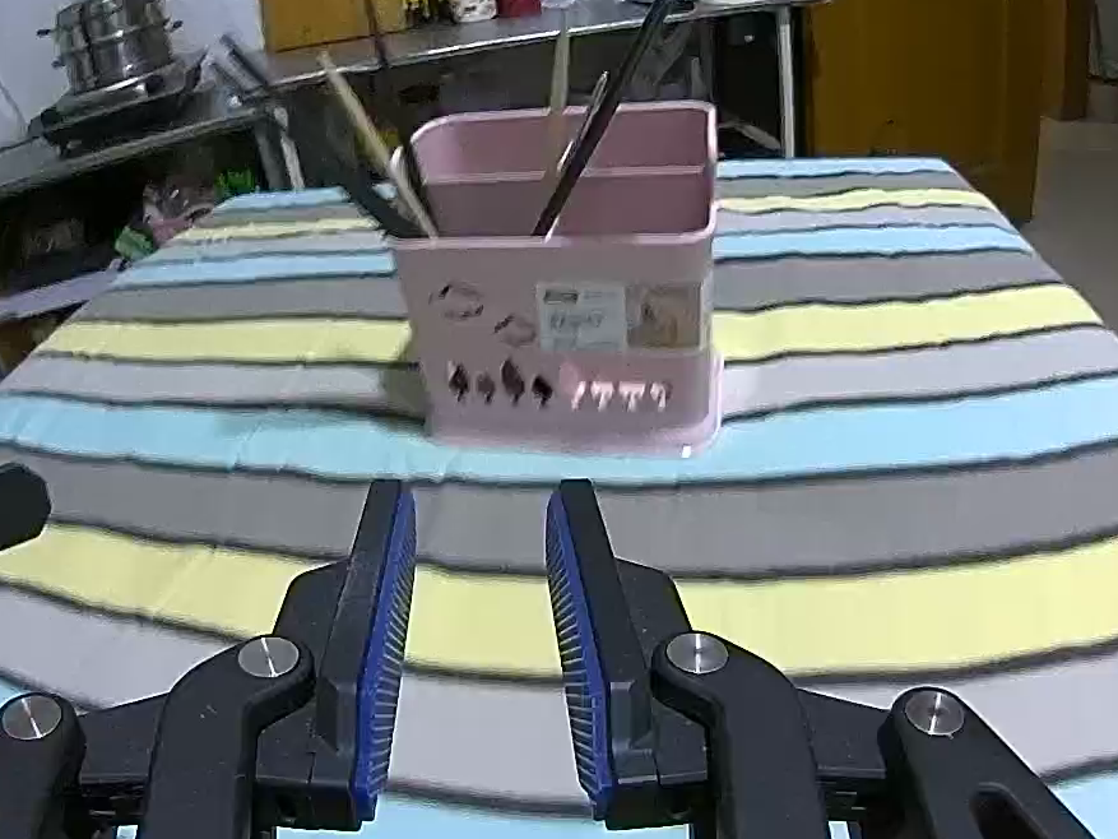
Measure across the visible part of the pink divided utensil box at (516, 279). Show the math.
Physical span ≈ 13.6 cm
Endpoints: (400, 281), (709, 276)
Span in the image = √((709 − 400)² + (281 − 276)²) = 309 px
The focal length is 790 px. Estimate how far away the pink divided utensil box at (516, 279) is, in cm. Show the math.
Depth = focal length × physical span / span in the image = 790 × 13.6 / 309 = 34.8 cm
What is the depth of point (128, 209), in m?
1.489
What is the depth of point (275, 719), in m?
0.071
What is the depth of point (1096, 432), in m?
0.279
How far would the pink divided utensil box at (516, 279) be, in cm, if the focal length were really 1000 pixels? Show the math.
Depth = focal length × physical span / span in the image = 1000 × 13.6 / 309 = 44.0 cm
